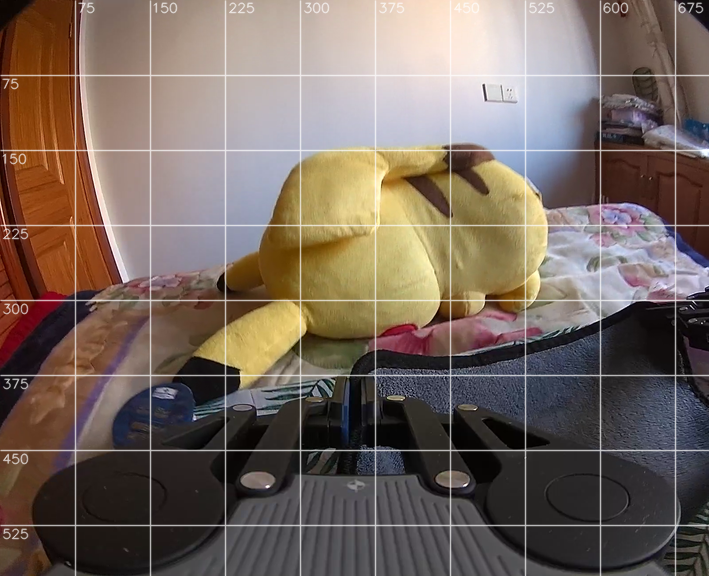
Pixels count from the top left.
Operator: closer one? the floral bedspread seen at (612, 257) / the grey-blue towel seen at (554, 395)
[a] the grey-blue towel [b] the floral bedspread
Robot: a
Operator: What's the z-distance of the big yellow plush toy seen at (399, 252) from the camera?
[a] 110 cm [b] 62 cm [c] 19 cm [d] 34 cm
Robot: d
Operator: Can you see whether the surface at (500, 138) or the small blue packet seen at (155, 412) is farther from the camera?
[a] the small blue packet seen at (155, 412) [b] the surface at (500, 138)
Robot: b
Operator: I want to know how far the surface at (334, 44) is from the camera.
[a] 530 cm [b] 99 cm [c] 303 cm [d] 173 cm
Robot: b
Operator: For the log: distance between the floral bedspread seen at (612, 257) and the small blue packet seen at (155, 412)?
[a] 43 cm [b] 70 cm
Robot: b
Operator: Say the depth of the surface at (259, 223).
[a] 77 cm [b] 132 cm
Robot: b
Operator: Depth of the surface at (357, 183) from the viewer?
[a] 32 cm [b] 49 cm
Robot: a
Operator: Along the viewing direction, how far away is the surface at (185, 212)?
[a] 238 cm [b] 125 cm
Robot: b
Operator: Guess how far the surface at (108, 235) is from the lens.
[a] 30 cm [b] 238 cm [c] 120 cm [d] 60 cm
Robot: c
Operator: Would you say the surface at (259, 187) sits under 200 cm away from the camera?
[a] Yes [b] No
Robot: a
